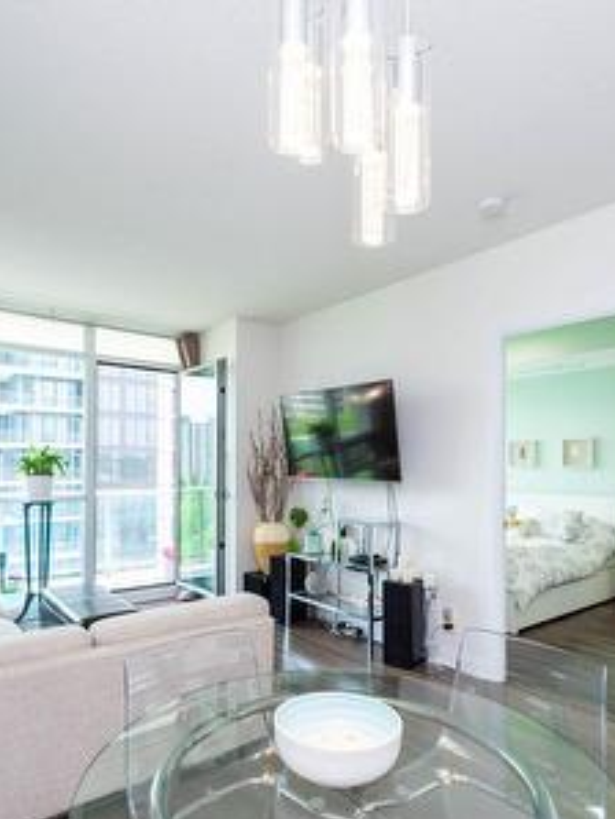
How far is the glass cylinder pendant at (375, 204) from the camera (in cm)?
140.4
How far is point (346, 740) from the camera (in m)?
1.251
